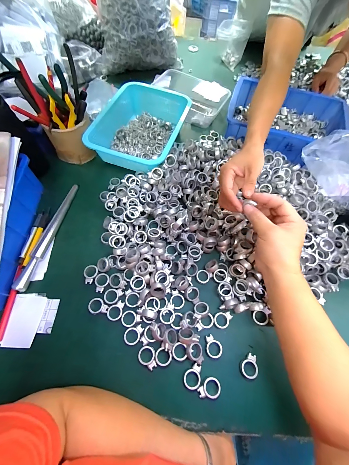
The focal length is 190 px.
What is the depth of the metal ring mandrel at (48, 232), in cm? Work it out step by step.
Endpoints: (77, 186), (16, 291)
Physical size ≈ 25.1 cm
Size in the image = √((77 − 16)² + (291 − 186)²) = 121 px
Depth = focal length × physical size ÷ size in the image = 190 × 25.1 ÷ 121 = 39.4 cm
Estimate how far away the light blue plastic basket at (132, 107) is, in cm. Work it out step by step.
Endpoints: (152, 85), (116, 165)
Physical size ≈ 22.6 cm
Size in the image = √((152 − 116)² + (165 − 85)²) = 88 px
Depth = focal length × physical size ÷ size in the image = 190 × 22.6 ÷ 88 = 48.8 cm
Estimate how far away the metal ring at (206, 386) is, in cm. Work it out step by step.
Endpoints: (197, 389), (221, 389)
Physical size ≈ 3.6 cm
Size in the image = 221 − 197 = 24 px
Depth = focal length × physical size ÷ size in the image = 190 × 3.6 ÷ 24 = 28.5 cm
